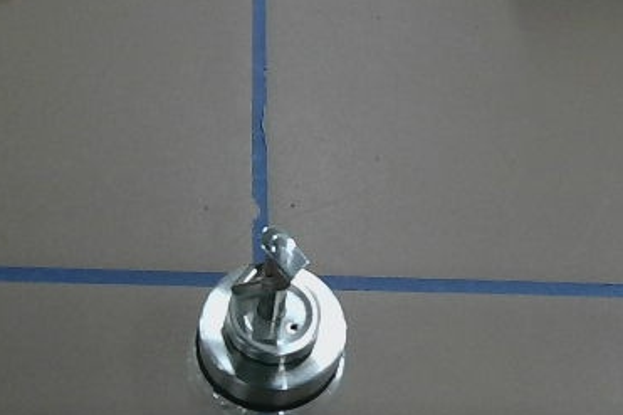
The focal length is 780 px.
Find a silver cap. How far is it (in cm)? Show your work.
Location: (274, 326)
Opposite edges: (219, 282), (331, 381)
Apparent size = √((331 - 219)² + (381 - 282)²) = 149 px
Real size ≈ 5.2 cm
Depth = focal length · real size / apparent size = 780 · 5.2 / 149 = 27.2 cm
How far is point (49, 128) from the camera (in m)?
0.493
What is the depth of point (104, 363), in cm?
42.2
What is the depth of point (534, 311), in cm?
49.4
